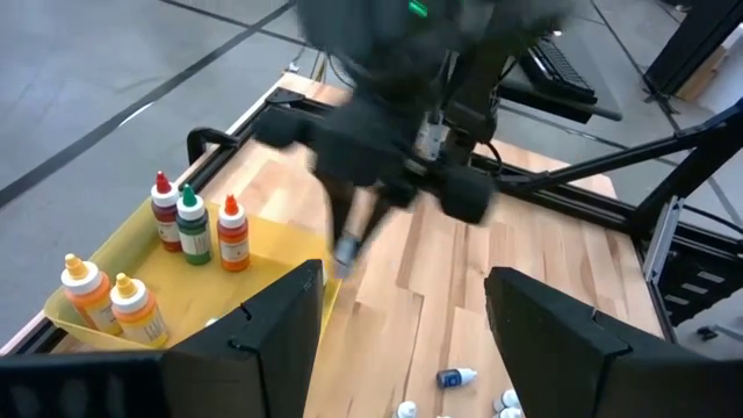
Swinging the camera to the left, is the orange bottle @ (233, 221) lost from view earlier or later than the middle of the current shot? Answer: later
Filling the blank in 'the orange bottle @ (233, 221) is to the ___ of the small food coloring bottle @ (86, 282)', which word makes it false, right or left? Answer: left
Going by the picture, should the small food coloring bottle @ (86, 282) be shifted right or left to make it more off-centre? Answer: left
